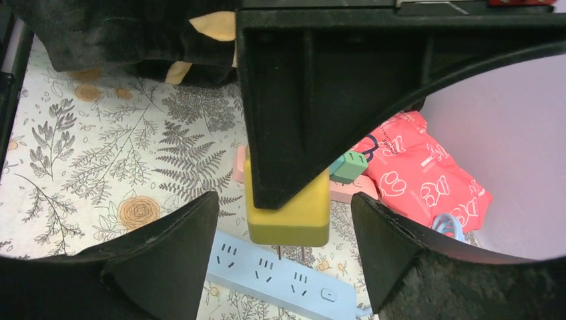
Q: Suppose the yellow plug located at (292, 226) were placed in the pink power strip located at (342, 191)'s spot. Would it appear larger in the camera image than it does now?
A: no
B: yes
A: A
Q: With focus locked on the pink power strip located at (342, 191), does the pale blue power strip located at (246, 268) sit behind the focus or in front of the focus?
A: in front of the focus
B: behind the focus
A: A
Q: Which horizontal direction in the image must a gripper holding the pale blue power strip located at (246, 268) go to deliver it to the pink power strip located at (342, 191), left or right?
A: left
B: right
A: B
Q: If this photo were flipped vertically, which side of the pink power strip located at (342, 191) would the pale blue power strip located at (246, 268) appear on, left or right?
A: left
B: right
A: A
